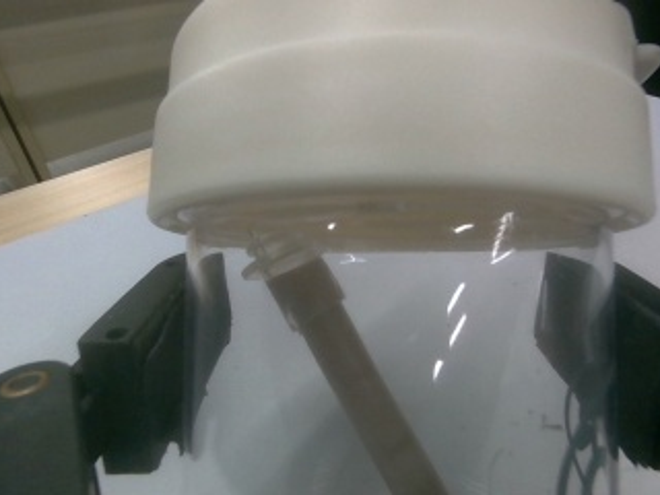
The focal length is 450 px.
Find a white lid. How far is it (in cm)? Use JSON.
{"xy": [397, 114], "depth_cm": 5.5}
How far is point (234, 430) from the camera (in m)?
0.07
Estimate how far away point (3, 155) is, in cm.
111.6
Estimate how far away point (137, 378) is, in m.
0.06
